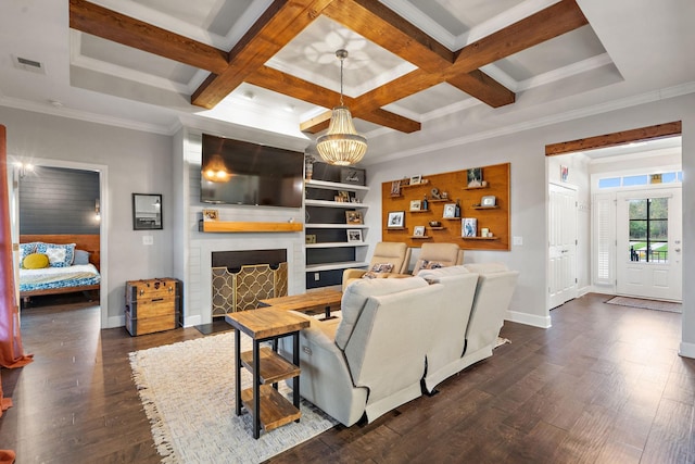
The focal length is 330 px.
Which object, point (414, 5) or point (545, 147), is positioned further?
point (545, 147)

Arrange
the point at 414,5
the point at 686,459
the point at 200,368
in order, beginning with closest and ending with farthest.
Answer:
the point at 686,459 < the point at 414,5 < the point at 200,368

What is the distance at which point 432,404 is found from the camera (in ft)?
7.93

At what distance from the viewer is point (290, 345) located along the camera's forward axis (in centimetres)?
241

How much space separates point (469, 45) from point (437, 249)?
2926 mm

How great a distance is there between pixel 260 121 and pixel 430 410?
13.4ft

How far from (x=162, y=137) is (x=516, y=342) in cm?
523

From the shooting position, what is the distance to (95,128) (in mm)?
4168

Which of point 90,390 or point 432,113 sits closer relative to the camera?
point 90,390

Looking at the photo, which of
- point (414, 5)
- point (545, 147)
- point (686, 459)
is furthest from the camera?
point (545, 147)

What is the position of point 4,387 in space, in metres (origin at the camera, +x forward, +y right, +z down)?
(2.68, -2.75, 1.24)

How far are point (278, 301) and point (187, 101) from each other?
263 cm

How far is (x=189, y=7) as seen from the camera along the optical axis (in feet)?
8.40

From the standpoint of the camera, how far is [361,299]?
1.92 meters

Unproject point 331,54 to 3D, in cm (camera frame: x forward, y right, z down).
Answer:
(323, -15, -171)

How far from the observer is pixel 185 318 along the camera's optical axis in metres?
4.30

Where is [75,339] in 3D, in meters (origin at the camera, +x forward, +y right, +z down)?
(3.83, -3.11, 1.23)

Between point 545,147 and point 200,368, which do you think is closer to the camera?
point 200,368

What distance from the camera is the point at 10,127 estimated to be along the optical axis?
3.71 metres

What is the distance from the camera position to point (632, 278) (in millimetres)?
6230

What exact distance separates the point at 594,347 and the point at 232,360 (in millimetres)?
3786

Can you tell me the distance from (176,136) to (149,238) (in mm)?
1445

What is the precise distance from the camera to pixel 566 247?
569 cm
